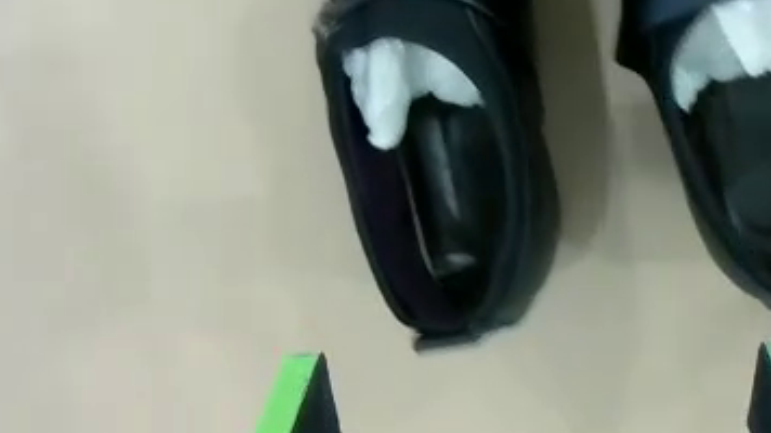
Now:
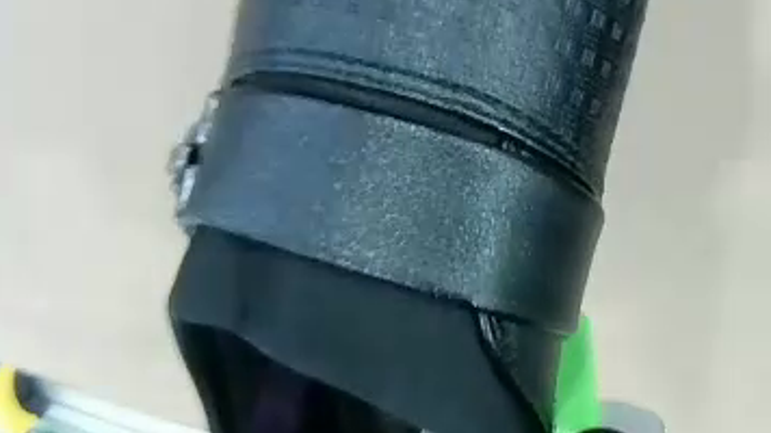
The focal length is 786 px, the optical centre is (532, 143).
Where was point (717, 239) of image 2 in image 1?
hidden
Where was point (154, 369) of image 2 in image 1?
out of view
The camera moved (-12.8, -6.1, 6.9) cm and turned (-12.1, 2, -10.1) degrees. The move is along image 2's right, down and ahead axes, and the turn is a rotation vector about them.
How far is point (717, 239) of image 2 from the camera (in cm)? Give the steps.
In image 1: hidden, so can't triangulate
Estimated depth ≈ 29.1 cm
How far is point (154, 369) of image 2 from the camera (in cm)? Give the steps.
In image 1: out of view, so can't triangulate
Estimated depth ≈ 38.5 cm
